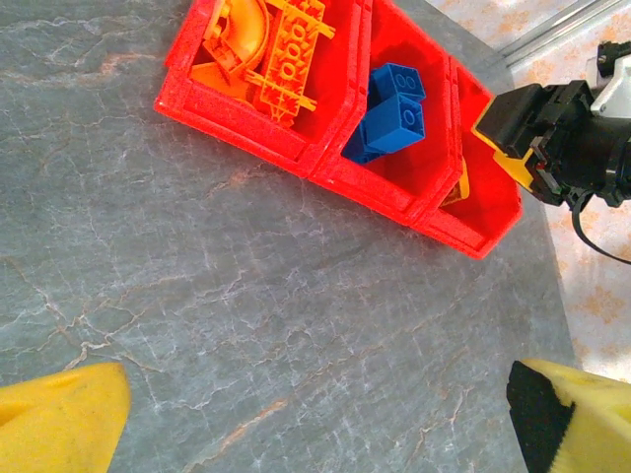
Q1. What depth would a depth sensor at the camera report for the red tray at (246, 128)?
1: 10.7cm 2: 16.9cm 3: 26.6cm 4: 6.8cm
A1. 3

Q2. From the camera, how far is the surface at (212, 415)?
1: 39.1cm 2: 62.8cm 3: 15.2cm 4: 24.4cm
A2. 4

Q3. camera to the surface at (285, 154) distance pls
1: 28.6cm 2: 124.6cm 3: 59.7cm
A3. 1

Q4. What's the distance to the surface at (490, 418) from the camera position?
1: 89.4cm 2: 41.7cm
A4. 2

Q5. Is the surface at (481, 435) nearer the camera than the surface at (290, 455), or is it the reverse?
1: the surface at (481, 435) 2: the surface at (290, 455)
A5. 2

